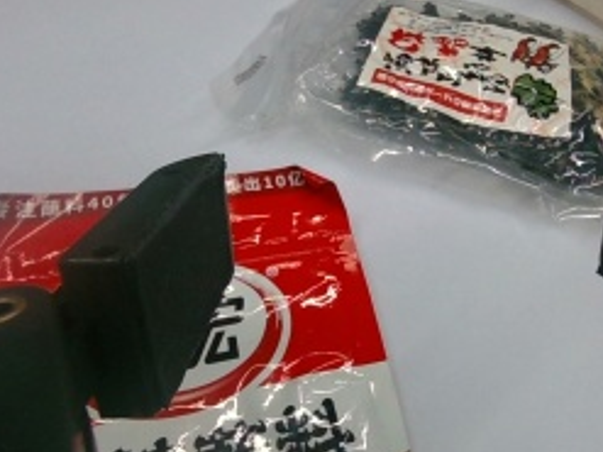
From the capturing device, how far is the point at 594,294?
0.237m

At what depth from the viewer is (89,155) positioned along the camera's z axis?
0.941 ft

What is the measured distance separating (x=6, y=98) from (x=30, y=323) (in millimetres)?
280

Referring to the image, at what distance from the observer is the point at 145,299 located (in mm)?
78

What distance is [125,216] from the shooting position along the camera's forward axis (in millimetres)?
87

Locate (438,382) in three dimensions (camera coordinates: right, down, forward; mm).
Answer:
(56, 64, 212)

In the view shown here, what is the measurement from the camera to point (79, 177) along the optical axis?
10.93 inches

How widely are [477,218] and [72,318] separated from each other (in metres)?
0.223

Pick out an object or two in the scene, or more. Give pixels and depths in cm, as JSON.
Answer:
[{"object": "red snack packet", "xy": [272, 394], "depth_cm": 20.3}]

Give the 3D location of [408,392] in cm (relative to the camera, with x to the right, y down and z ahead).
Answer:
(4.3, 6.7, 21.0)

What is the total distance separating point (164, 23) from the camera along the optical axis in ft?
1.184

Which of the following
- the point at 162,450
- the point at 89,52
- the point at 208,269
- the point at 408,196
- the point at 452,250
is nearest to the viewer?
the point at 208,269

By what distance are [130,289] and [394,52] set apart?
0.274 m

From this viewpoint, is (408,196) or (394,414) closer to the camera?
(394,414)

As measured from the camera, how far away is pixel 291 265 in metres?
0.235

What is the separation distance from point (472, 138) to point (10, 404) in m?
0.256

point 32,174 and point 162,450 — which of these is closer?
point 162,450

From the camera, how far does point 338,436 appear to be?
0.193 meters
